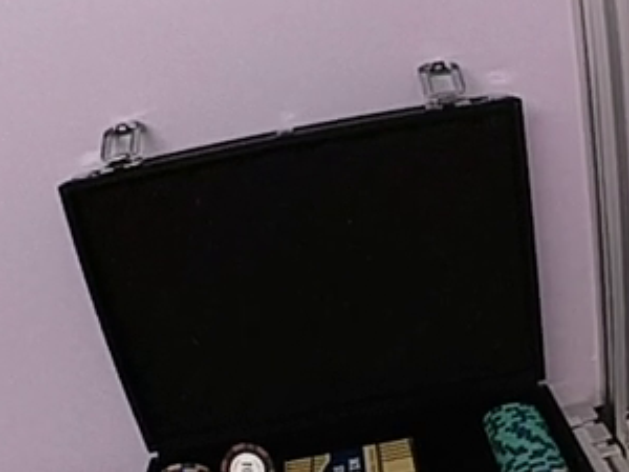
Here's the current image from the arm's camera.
Question: Say which is more distant from the camera: the surface at (231, 5) or the surface at (158, 443).
Answer: Probably the surface at (158, 443).

Question: what is distance of the surface at (453, 443) to the camera
Answer: Maybe 45.7 cm.

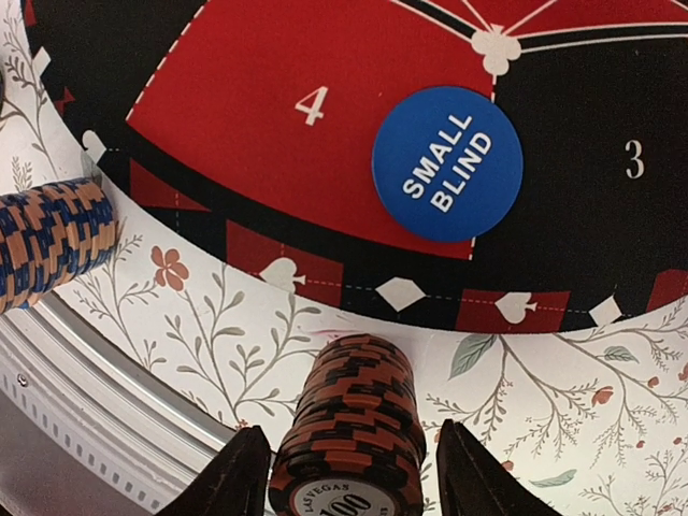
Question: Say which is more distant from the camera: the surface at (421, 122) or the surface at (498, 409).
Answer: Probably the surface at (498, 409).

Question: what is distance of the surface at (613, 251) to the camera
Answer: Maybe 11.1 cm.

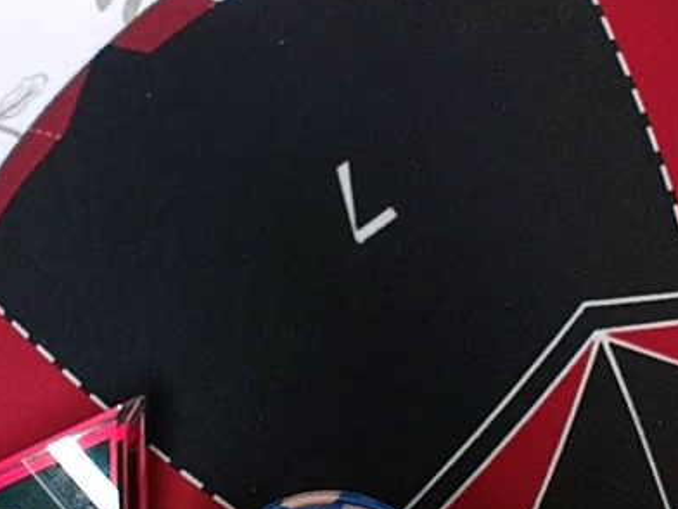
Question: what is distance of the surface at (274, 421) to the camera
Answer: Maybe 10.1 cm.

